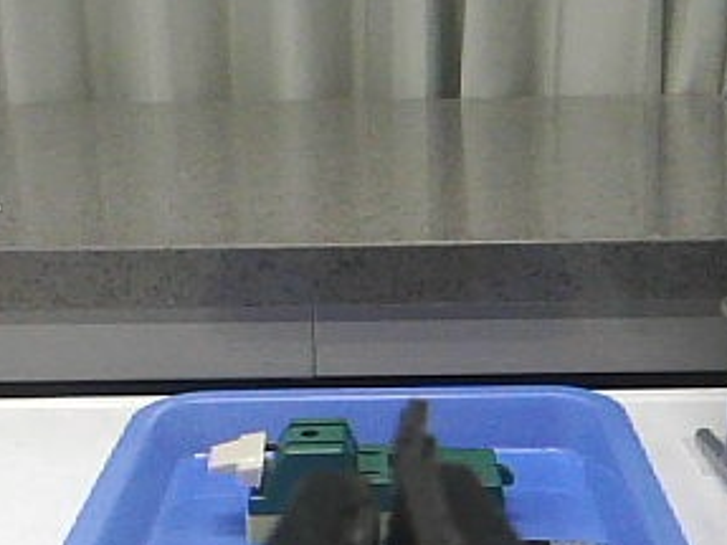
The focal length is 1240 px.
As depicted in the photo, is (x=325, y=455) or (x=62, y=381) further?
(x=62, y=381)

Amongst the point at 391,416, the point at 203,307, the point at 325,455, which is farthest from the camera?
the point at 203,307

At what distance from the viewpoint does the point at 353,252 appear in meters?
0.740

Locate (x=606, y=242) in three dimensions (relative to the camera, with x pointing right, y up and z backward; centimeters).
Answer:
(14.4, 1.8, -73.3)

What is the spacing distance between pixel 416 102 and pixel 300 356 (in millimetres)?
551

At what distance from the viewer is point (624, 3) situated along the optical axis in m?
1.252

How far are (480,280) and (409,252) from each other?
46 millimetres

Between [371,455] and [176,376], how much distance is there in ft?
0.703

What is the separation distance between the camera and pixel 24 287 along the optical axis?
2.474ft

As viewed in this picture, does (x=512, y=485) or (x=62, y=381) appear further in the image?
(x=62, y=381)

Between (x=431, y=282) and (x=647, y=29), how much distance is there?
62.6 cm

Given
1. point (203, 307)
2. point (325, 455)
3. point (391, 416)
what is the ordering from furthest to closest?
point (203, 307) > point (391, 416) > point (325, 455)

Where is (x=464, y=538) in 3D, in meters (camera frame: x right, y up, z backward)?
(0.008, -0.022, -0.101)

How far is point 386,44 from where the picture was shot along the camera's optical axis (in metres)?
1.281

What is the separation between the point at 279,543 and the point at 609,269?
655 mm

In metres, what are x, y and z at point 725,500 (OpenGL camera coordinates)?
(0.180, -0.113, -0.617)

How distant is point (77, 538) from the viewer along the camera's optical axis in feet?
1.758

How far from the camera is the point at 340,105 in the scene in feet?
4.119

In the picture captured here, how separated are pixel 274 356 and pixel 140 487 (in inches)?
7.05

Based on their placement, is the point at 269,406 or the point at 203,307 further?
the point at 203,307

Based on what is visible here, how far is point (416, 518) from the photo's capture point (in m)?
0.109

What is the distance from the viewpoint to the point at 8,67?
1281mm

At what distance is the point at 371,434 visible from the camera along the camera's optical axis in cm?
67.6
